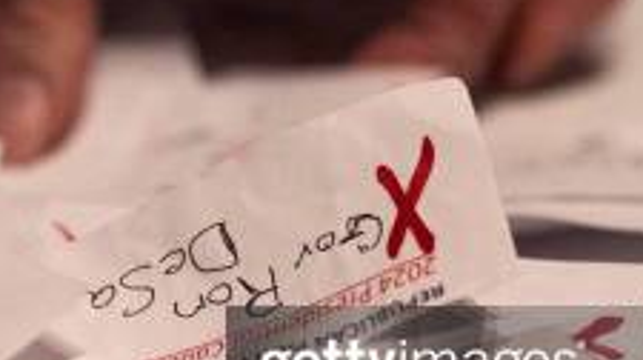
The z-distance from the camera to the white paper slip near [298, 235] is 30.8 cm.
